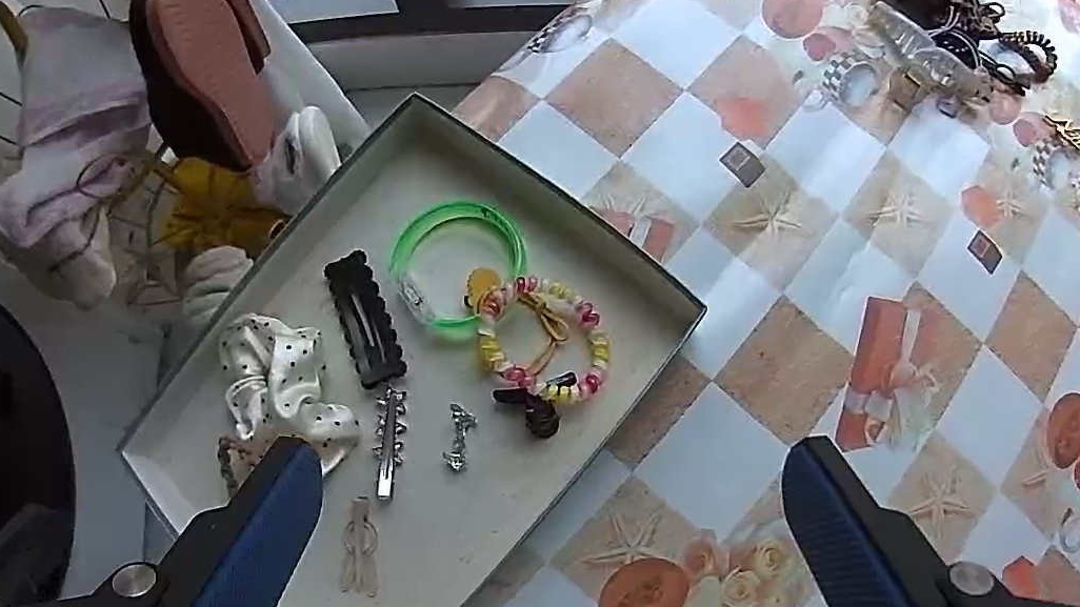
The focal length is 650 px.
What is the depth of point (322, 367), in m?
0.34
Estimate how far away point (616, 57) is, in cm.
40.7
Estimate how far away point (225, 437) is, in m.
0.32
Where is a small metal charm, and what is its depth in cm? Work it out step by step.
Position in the image: (463, 421)
Endpoints: (455, 471), (464, 408)
Size in pixels = √((464 - 455)² + (471 - 408)²) = 64 px
Actual size ≈ 3.5 cm
Distance = focal length · actual size / size in pixels = 650 · 3.5 / 64 = 35.5 cm
